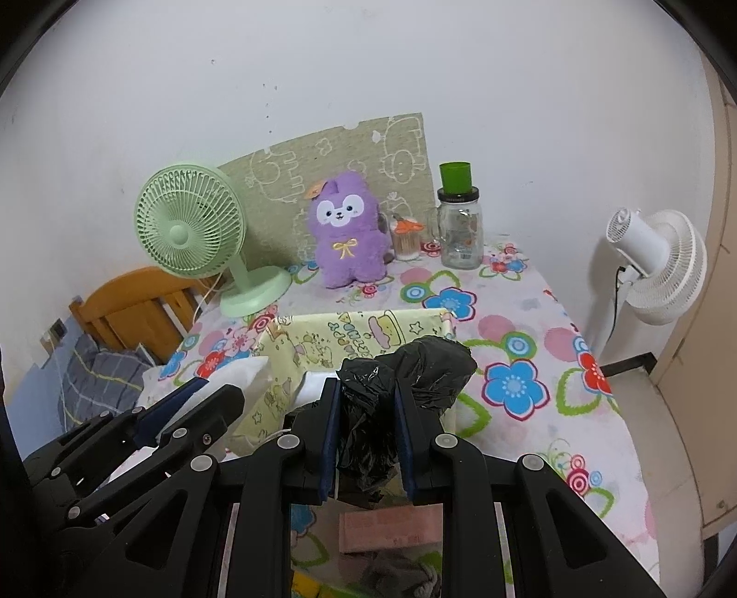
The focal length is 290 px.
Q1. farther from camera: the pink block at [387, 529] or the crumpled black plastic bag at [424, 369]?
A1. The pink block is further.

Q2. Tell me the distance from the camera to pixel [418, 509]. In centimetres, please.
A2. Its depth is about 18.9 centimeters.

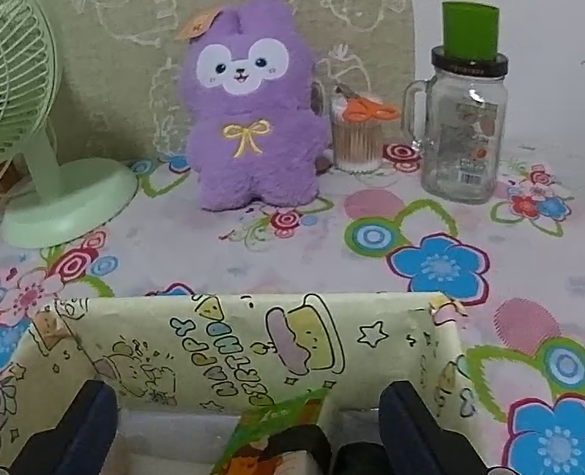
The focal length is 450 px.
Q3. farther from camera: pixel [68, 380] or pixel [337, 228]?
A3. Pixel [337, 228] is further.

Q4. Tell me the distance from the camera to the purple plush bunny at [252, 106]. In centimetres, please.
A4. Its depth is about 40.3 centimeters.

